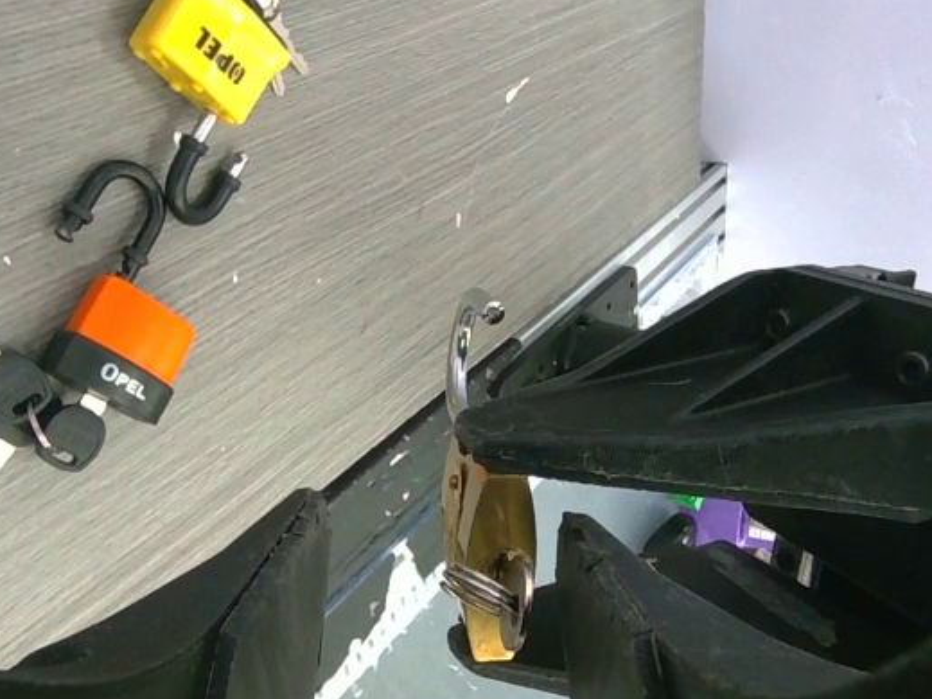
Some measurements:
* **the orange padlock at (115, 354) physical width (centimeters):** 4.3
* **the orange padlock at (115, 354) observed depth (centimeters):** 28.1
* **farther target (the small brass padlock at (485, 498), the yellow padlock at (205, 40)):** yellow padlock
